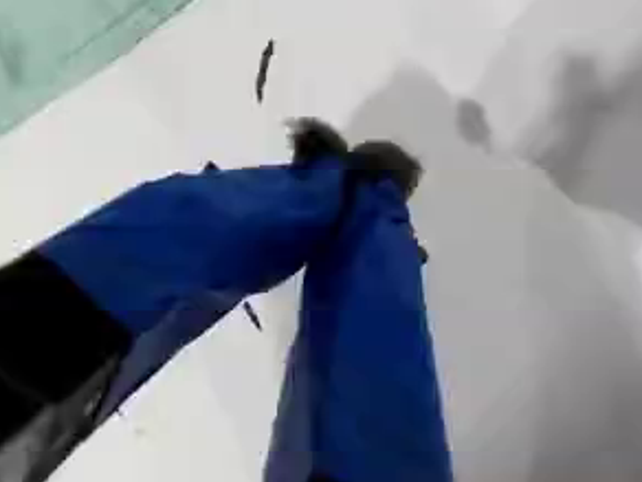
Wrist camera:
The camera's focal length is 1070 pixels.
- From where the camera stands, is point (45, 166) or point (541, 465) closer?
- Depth-wise, of point (45, 166) and point (541, 465), the nearer is point (541, 465).
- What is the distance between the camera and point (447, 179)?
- Point (447, 179) appears at a camera distance of 16.6 cm.
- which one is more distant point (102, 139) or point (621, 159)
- Comparing how far point (102, 139) and point (621, 159) are from the camera, the farther is point (102, 139).
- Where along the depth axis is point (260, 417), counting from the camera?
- From the lens, point (260, 417) is about 20.0 cm away.
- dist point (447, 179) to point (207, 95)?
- As the crow flies, point (447, 179) to point (207, 95) is 5.4 cm.
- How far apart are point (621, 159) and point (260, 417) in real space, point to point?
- Between point (621, 159) and point (260, 417), the distance is 8.5 cm.
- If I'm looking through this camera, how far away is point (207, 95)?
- Point (207, 95) appears at a camera distance of 19.8 cm.
